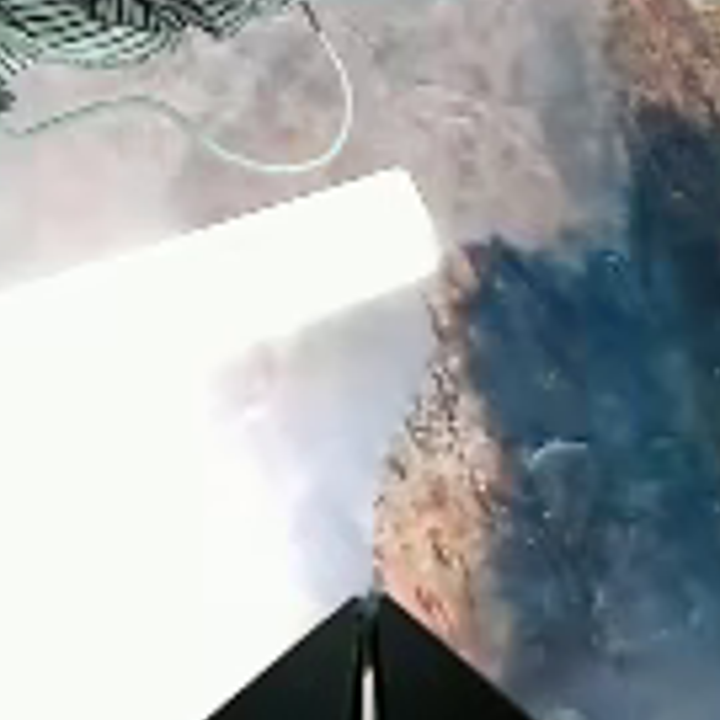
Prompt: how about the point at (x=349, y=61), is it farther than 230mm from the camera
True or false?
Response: true

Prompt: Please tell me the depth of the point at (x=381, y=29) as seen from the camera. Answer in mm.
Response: about 560mm

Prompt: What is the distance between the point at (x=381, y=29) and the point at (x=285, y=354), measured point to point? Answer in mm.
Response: about 156mm

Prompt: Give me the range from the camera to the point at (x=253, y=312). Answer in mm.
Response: about 503mm

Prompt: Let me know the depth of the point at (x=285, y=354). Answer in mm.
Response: about 500mm

